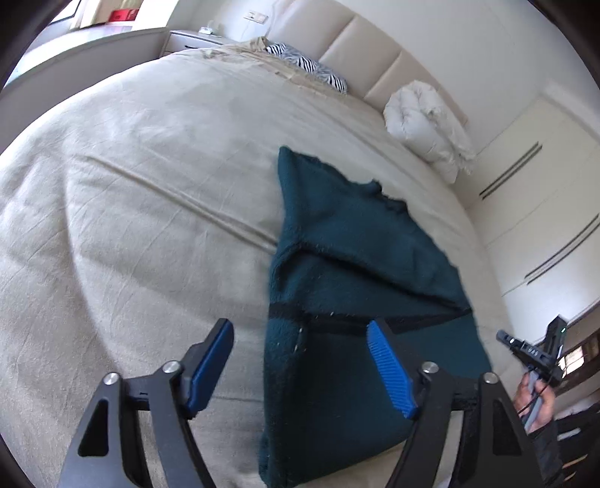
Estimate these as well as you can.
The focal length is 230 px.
depth separation point (308, 101) to the white rolled duvet located at (428, 120) (centimeters): 43.3
dark teal knit garment visible: yes
farther one between point (144, 303) and the zebra-print pillow located at (310, 68): zebra-print pillow located at (310, 68)
distant one of point (446, 201), the beige bed located at (150, 210): point (446, 201)
